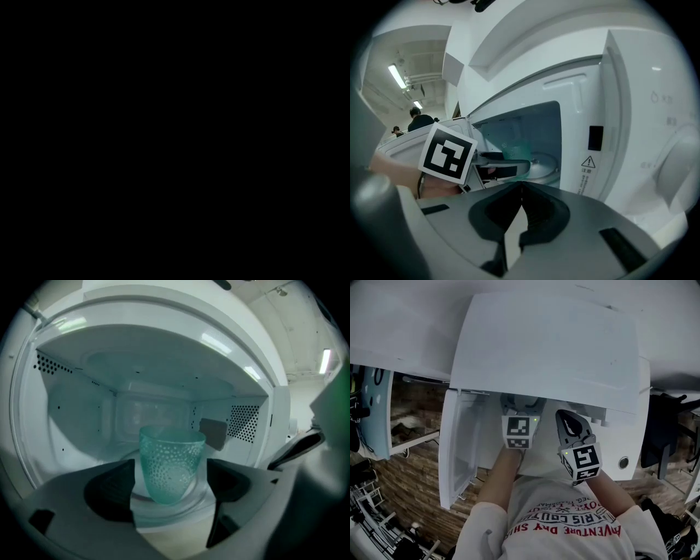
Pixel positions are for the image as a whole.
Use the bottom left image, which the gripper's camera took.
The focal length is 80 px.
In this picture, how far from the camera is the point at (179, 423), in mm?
~309 mm

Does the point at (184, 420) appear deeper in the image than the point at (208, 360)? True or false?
true

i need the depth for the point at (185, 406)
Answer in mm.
~305 mm

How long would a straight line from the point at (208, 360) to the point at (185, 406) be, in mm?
~244 mm

